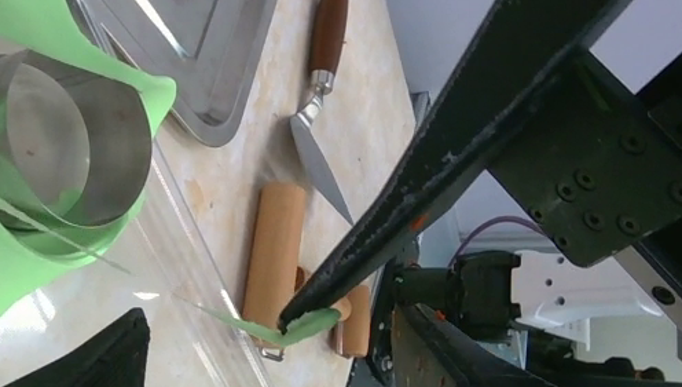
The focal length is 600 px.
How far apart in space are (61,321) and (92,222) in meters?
0.047

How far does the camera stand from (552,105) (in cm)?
15.0

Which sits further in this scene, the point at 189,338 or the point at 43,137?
the point at 189,338

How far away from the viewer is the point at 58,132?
0.239 metres

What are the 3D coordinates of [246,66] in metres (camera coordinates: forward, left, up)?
(0.375, 0.060, 0.079)

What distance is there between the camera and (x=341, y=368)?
52.7 cm

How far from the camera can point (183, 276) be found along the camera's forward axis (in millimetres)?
317

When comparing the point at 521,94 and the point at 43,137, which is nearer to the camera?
the point at 521,94

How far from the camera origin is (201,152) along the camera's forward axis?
13.39 inches

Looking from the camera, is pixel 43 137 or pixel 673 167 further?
pixel 43 137

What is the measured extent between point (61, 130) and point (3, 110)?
0.204 ft

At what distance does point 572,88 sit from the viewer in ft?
0.470

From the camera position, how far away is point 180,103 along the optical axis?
0.308 m

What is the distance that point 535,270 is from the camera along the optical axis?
0.551 meters

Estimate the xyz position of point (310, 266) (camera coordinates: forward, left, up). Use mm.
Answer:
(474, 26, -59)

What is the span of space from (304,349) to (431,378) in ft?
1.169

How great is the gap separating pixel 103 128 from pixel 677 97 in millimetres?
203

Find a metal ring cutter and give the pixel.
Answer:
[51,139]
